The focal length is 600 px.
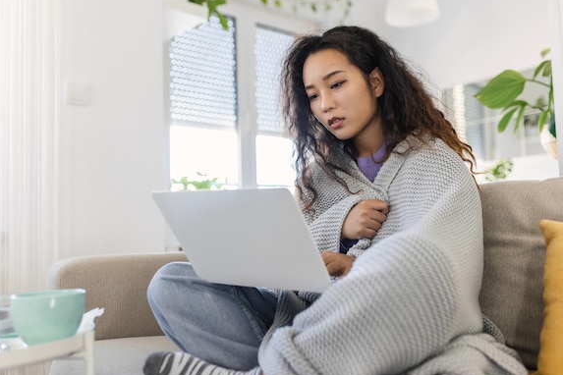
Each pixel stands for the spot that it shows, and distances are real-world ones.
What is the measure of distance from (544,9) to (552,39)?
2.23 metres

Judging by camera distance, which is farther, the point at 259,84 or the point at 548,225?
the point at 259,84

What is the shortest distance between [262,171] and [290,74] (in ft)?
6.46

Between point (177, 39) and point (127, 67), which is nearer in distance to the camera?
point (127, 67)

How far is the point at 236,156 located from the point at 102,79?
1.27 meters

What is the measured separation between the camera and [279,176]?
360 centimetres

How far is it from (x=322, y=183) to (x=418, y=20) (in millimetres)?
1863

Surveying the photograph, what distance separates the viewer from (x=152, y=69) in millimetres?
2370

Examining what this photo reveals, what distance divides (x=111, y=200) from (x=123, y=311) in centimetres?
79

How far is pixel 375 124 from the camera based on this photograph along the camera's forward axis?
4.72ft

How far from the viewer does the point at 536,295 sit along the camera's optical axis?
3.62 ft

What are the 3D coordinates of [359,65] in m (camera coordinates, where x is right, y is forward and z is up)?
(0.18, 1.40, 0.28)

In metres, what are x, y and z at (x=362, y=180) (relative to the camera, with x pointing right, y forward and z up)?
(0.18, 1.34, 0.02)

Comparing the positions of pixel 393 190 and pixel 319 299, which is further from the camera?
pixel 393 190

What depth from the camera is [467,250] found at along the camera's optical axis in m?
1.00

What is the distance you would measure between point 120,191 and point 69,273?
2.68 feet

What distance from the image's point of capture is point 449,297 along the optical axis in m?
0.84

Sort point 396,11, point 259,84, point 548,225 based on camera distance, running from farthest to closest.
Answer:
point 259,84, point 396,11, point 548,225

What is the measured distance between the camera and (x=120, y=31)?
7.49ft

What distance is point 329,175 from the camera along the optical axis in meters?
1.41

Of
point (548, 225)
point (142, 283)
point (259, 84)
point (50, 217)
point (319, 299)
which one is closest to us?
point (319, 299)

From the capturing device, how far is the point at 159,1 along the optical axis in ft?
7.85

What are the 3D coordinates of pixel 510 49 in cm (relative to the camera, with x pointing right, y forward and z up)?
(140, 369, 85)
